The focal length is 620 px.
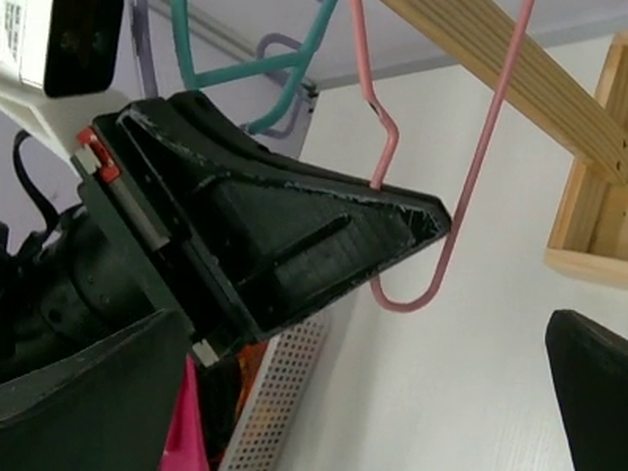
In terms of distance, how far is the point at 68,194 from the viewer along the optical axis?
89.2 cm

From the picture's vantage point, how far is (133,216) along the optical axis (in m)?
0.221

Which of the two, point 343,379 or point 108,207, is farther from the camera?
point 343,379

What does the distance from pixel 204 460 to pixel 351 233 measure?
1.807 feet

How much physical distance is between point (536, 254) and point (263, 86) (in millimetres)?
616

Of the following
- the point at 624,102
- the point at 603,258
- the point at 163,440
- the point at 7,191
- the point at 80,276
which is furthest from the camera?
the point at 7,191

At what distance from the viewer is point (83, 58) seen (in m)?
0.239

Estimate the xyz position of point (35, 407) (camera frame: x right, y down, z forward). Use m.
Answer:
(-0.038, 0.024, 0.089)

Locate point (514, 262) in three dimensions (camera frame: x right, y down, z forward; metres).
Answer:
(0.210, 0.028, 0.625)

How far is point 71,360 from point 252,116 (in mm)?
976

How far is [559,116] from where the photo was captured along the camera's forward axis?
0.476m

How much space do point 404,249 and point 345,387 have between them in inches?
22.24

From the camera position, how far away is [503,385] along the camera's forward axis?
0.588 meters

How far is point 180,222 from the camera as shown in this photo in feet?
0.736

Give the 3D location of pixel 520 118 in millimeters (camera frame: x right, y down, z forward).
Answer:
(236, -134, 679)

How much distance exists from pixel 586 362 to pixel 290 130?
38.92 inches

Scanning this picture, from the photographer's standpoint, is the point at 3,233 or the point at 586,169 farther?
the point at 586,169

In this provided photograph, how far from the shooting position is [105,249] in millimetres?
244

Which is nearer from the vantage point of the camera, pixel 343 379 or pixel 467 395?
pixel 467 395

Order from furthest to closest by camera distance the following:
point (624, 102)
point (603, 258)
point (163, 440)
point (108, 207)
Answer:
point (624, 102) > point (603, 258) > point (108, 207) > point (163, 440)

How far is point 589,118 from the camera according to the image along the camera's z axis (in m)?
0.500

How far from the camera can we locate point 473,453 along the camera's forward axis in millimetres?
590

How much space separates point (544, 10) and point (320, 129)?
41.8 centimetres
